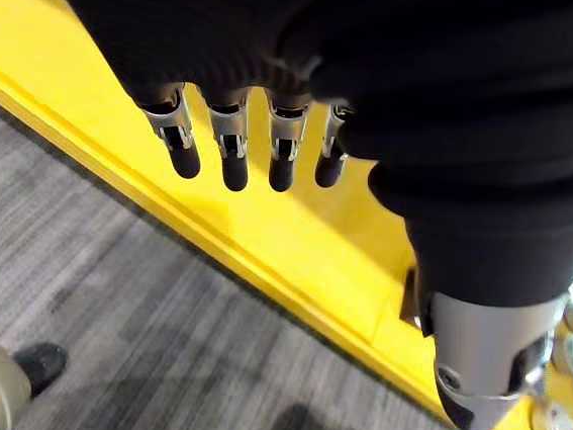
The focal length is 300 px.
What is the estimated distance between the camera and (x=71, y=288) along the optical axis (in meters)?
0.502

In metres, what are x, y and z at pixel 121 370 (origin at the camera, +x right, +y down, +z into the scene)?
(-0.261, 0.248, 0.489)

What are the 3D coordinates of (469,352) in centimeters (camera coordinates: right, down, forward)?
(5.9, 4.4, 9.4)

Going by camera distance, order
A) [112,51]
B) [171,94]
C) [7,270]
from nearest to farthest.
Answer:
[112,51] < [171,94] < [7,270]

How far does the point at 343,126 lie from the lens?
67 millimetres

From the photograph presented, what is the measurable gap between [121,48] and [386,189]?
0.062 meters

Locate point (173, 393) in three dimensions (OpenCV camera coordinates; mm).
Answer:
(-187, 294, 502)

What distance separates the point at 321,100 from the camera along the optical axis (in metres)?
0.063

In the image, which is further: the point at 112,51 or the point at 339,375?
the point at 339,375

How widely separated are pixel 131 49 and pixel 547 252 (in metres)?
0.094

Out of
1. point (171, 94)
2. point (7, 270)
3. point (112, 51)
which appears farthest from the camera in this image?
point (7, 270)

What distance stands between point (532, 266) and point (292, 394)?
2.002ft

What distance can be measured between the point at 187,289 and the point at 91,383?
0.191m

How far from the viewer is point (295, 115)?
124mm

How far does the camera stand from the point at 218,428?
1.668 feet

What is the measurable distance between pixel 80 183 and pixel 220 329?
36.1 centimetres

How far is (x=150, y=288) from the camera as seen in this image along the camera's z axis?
0.543 metres

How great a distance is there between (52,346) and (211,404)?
0.858 ft

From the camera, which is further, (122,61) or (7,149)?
(7,149)

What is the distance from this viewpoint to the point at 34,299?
47.9cm

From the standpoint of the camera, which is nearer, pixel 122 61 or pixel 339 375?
pixel 122 61

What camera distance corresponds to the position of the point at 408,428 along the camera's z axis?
2.143 feet

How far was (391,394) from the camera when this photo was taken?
0.662m
